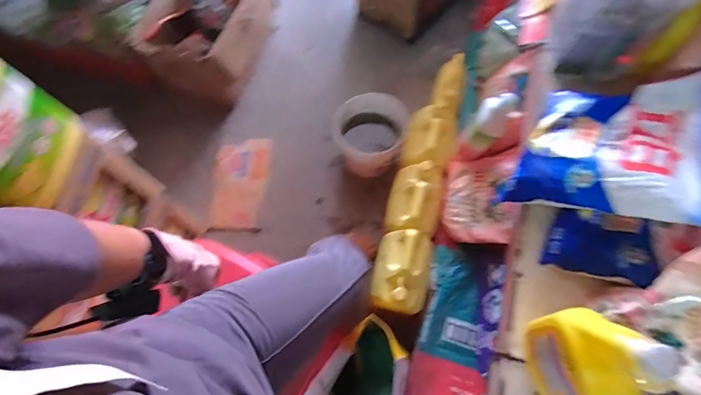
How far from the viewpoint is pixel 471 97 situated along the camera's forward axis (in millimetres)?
1188

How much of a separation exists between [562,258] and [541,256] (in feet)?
0.095

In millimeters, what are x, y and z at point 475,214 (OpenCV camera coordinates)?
(315, 43, 960)

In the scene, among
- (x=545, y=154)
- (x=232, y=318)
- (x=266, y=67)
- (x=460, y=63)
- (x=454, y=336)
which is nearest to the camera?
(x=232, y=318)

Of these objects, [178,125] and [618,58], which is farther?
[178,125]

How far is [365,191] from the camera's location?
1.211m

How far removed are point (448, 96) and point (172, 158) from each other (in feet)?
3.301

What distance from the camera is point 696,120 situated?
493mm

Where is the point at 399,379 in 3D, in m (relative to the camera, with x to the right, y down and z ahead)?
(0.100, 0.373, 0.779)

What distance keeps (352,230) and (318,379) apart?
0.489m

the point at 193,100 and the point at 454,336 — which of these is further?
the point at 193,100

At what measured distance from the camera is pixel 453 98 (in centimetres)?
104.0

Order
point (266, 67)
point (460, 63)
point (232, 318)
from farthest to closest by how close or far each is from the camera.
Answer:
point (266, 67), point (460, 63), point (232, 318)

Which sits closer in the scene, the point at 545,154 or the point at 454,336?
the point at 545,154

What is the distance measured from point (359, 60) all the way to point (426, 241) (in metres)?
0.837

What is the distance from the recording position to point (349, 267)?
2.095 ft

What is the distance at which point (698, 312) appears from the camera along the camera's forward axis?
0.415 metres

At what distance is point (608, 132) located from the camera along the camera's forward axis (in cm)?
58.0

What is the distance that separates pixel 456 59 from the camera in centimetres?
111.7

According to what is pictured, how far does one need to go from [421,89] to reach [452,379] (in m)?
1.032

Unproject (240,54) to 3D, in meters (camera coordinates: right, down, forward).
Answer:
(-0.365, -0.471, 1.252)

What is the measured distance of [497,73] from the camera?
103.8 cm

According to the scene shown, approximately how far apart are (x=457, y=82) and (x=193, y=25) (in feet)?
3.097
